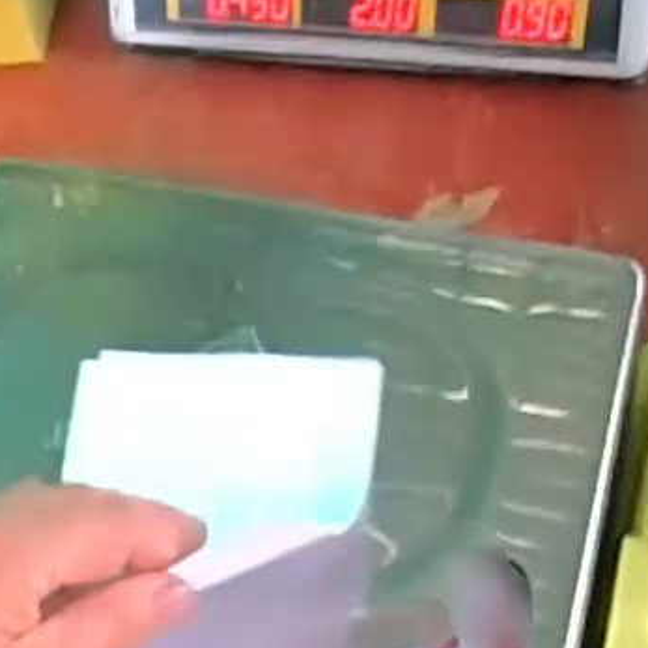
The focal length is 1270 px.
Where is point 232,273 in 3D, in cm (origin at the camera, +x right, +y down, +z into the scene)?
(-3.8, -2.1, 52.9)

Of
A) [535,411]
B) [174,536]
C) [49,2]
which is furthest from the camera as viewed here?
[49,2]

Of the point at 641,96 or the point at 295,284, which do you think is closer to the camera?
the point at 295,284

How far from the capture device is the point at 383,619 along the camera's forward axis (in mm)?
424

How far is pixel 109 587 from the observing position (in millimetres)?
366

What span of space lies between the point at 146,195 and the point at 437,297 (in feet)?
0.468

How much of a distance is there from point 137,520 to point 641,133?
0.449 metres

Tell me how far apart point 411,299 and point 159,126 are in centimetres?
27.7

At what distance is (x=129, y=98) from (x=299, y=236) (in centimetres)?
25.8

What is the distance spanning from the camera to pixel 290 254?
53.6 cm

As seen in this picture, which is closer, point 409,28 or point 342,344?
point 342,344

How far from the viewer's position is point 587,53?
70.8 centimetres

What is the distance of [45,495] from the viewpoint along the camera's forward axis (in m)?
0.367

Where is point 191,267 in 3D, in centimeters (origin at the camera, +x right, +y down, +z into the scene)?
(-5.5, -2.3, 53.0)

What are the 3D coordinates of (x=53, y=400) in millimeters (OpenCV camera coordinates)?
(-104, 29, 485)

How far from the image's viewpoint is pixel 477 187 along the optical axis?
0.708 meters

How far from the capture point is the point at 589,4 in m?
0.699

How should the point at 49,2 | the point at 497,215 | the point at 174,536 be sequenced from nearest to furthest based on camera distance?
the point at 174,536 → the point at 497,215 → the point at 49,2

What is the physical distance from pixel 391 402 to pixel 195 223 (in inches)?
5.00

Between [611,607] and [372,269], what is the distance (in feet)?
0.576

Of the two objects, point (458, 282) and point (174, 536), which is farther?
point (458, 282)

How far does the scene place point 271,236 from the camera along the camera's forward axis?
0.545 metres

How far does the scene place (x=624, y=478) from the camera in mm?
455
